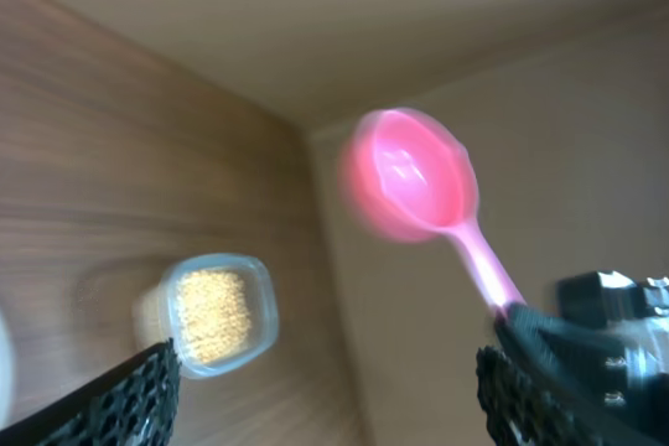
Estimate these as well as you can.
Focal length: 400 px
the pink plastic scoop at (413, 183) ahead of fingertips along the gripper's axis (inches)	5.7
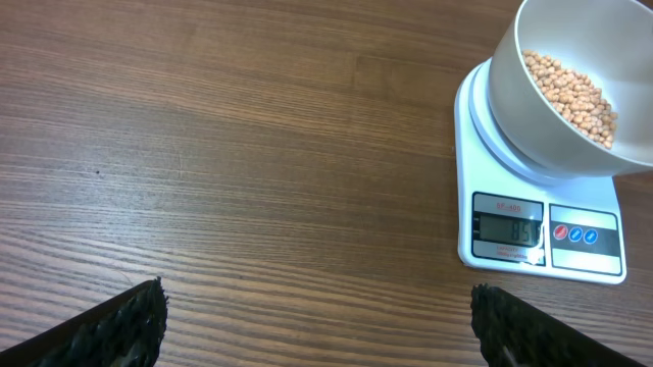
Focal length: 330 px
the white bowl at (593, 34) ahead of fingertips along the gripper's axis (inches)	10.2
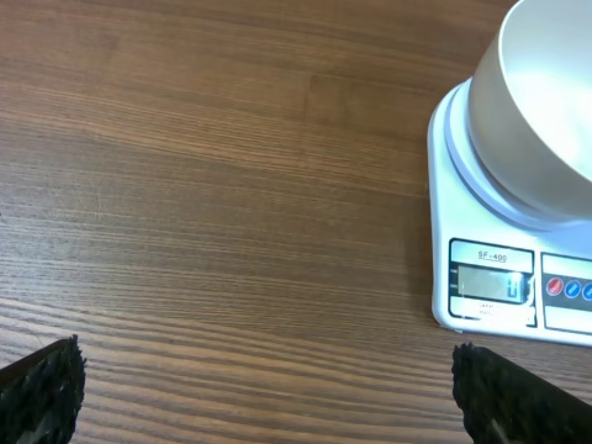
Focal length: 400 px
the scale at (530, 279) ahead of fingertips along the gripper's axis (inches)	6.6
